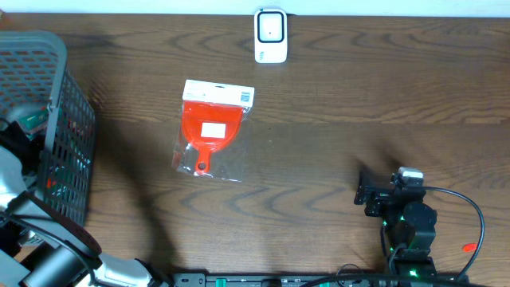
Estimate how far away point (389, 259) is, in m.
0.677
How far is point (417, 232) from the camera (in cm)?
61.9
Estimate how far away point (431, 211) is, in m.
0.649
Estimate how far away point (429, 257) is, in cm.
67.1
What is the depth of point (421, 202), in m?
0.665
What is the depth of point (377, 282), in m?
0.721
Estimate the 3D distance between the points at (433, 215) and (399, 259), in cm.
10.4
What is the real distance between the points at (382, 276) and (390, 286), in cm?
5.8
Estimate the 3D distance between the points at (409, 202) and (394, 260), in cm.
11.1
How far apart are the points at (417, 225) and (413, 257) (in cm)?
7.9
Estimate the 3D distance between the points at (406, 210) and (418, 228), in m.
0.039
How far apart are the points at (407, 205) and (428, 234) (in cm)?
6.2
